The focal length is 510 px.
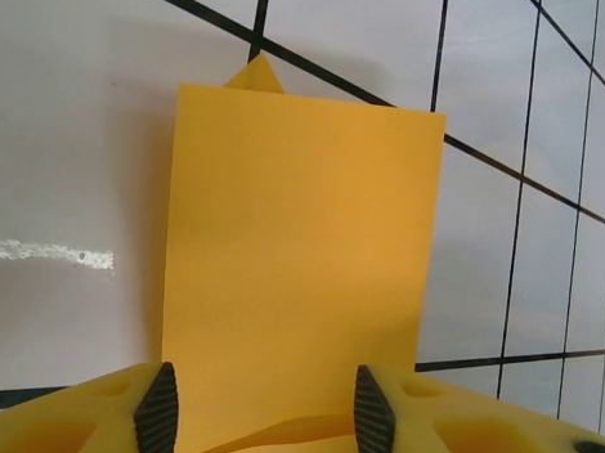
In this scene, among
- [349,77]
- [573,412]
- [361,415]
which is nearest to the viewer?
[361,415]

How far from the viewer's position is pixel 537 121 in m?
0.302

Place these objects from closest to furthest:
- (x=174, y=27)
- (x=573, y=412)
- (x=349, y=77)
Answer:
(x=174, y=27) < (x=349, y=77) < (x=573, y=412)

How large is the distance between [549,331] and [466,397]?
288 mm

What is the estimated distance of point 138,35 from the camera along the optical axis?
119mm

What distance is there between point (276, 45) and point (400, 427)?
118 millimetres

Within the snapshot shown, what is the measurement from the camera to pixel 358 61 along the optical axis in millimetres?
181

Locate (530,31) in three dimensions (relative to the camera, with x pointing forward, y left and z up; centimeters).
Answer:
(28.9, -12.7, 10.9)

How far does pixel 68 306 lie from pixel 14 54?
0.056 metres

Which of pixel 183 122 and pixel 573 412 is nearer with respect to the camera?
pixel 183 122

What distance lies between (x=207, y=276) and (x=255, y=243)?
1.5cm

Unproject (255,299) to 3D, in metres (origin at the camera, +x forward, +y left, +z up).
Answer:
(0.134, 0.012, -0.019)

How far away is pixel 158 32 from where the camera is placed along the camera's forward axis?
0.123m

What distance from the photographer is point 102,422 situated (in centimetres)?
6.9

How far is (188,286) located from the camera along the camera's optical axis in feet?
0.402

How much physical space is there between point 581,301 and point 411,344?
0.850 ft

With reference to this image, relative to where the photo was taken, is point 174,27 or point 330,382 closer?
point 174,27

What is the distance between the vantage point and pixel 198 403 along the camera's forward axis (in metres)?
0.131

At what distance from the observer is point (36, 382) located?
0.108 metres

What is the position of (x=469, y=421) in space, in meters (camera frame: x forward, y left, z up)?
(0.074, -0.023, -0.027)

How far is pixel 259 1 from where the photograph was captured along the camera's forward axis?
146 millimetres

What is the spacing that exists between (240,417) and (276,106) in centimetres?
8.4

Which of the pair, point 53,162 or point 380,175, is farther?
point 380,175
